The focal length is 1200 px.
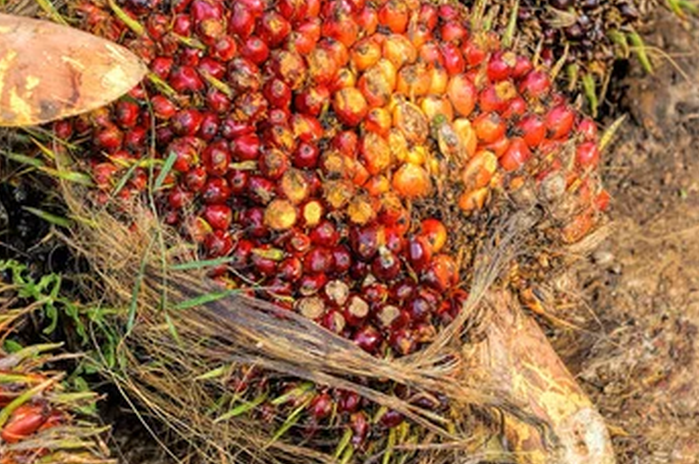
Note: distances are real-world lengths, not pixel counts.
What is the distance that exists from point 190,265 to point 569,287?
39.3 inches

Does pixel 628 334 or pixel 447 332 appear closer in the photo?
pixel 447 332

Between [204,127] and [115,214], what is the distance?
28 cm

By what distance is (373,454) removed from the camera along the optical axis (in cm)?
272

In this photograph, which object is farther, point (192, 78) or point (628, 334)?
point (628, 334)

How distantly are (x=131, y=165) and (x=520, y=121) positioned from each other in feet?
2.92

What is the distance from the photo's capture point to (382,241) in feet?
8.38

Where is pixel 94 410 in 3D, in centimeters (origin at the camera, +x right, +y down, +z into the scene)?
(-58, 41, 276)

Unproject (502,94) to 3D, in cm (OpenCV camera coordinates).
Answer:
(35, -31, 273)

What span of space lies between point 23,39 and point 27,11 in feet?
1.22

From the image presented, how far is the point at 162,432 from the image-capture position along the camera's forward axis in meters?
3.09

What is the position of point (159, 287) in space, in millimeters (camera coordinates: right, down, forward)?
(-408, 120, 2581)

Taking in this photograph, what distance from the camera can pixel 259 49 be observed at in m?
2.57

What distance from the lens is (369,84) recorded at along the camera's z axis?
259cm

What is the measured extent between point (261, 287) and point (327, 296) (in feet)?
0.47

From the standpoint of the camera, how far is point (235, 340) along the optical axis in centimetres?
254

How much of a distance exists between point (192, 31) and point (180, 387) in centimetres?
79

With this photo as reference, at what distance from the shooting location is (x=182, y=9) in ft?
8.55

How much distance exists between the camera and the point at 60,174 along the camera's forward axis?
8.53 feet

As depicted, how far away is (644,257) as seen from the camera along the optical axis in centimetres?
344

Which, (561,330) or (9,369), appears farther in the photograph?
(561,330)
